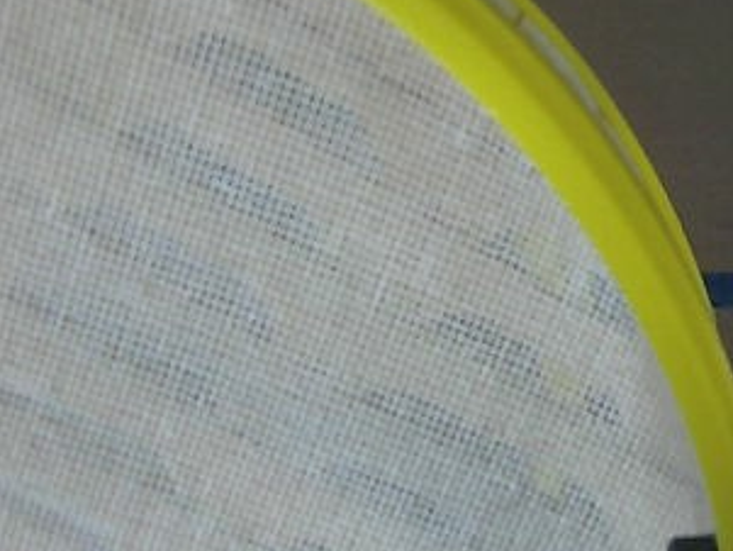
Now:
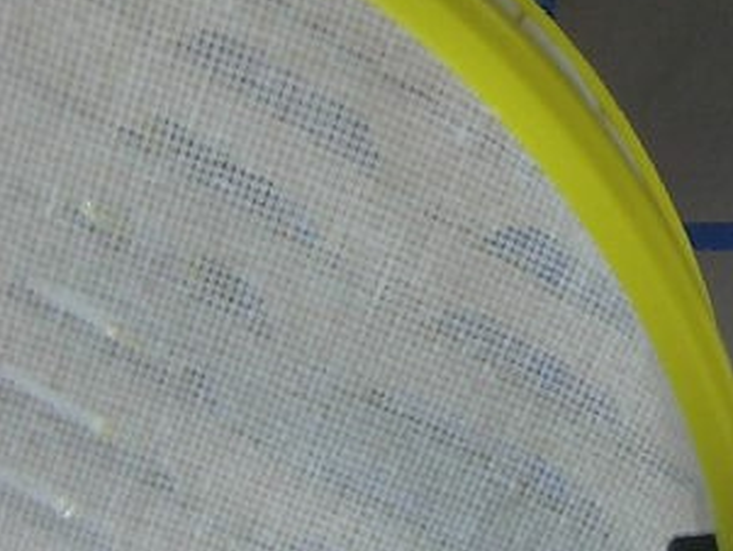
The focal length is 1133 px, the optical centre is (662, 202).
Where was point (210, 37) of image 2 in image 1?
moved
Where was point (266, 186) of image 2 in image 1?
moved
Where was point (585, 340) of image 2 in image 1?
moved
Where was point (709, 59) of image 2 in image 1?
out of view
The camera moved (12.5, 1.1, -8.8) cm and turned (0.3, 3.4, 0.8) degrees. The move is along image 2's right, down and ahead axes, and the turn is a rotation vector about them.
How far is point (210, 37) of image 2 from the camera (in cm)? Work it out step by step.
In image 1: it moved, so can't triangulate
Depth by eye ≈ 15.3 cm
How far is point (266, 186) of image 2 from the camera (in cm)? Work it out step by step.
In image 1: it moved, so can't triangulate
Depth by eye ≈ 16.2 cm
